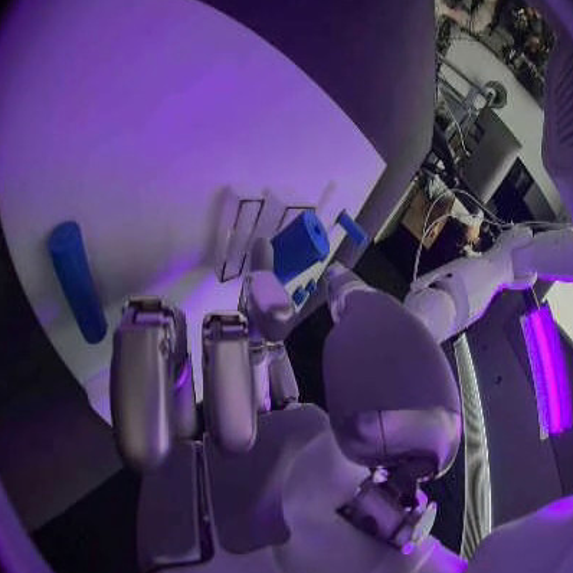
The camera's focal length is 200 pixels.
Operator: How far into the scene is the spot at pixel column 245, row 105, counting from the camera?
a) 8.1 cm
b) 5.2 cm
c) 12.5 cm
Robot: a)
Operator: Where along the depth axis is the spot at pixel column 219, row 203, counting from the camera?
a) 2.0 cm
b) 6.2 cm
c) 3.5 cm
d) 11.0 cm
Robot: d)
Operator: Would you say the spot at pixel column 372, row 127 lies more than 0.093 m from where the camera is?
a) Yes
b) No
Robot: a)
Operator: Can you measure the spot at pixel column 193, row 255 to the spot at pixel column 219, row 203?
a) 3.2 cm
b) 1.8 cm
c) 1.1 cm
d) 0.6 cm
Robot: a)
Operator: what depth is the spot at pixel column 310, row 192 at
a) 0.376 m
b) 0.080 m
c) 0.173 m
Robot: c)
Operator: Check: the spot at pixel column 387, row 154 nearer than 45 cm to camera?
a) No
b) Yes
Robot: b)
